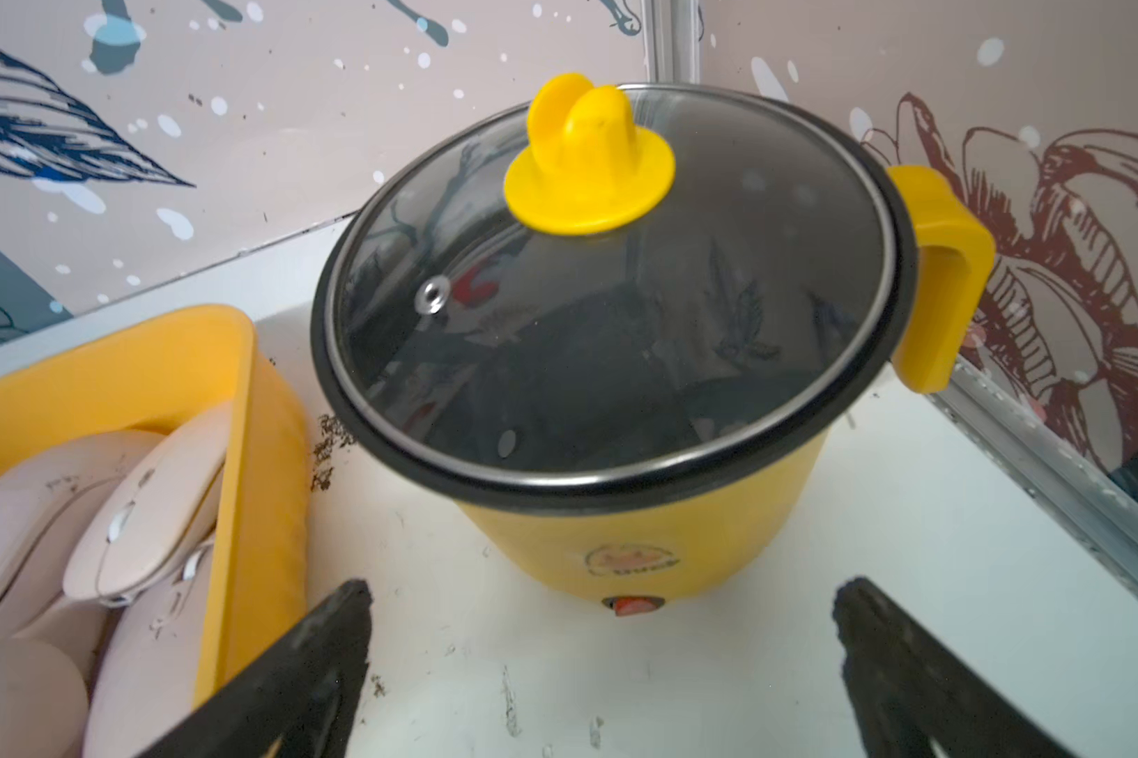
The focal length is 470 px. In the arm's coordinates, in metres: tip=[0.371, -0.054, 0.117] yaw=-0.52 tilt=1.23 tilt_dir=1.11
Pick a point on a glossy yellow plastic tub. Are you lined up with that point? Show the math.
Glossy yellow plastic tub: at (160, 370)
Going straight down, the gripper lands at: (650, 697)
Offset right in the image: about -0.245 m
Offset up in the image: about 0.126 m
Image right, in the arm's axes = (cos(yaw), sin(yaw)) = (cos(-0.52), sin(-0.52)) = (0.868, -0.497)
Image up, in the arm's axes = (-sin(yaw), cos(yaw)) = (0.497, 0.868)
Move = offset right * image right + offset up * image up = -0.245 * (0.868, -0.497) + 0.126 * (0.497, 0.868) = (-0.150, 0.231) m
Target = tip + move = (0.371, -0.054) + (-0.150, 0.231) = (0.221, 0.177) m
Distance to move = sqrt((-0.150)^2 + 0.231^2) = 0.275 m
Lined up (within 0.02 m)? 0.275 >= 0.02, so no
